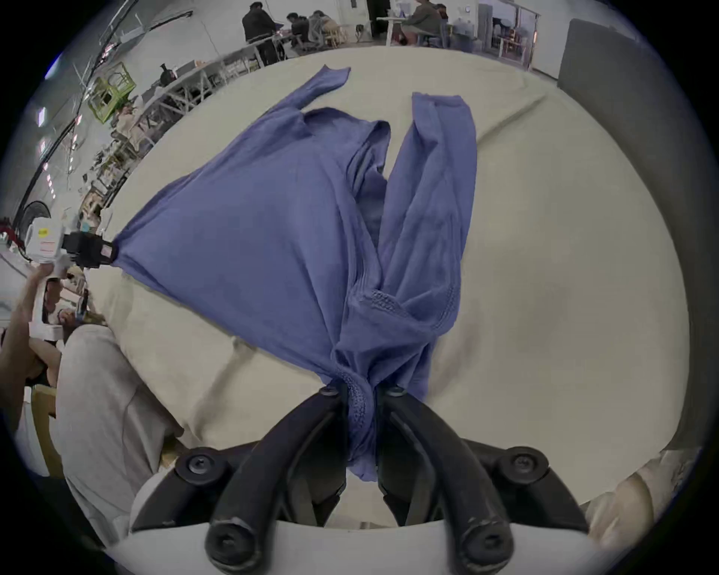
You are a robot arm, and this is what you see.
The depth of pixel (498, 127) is 202 mm.
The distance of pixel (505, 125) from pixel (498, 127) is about 21 mm.
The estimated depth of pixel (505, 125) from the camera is 204 mm.
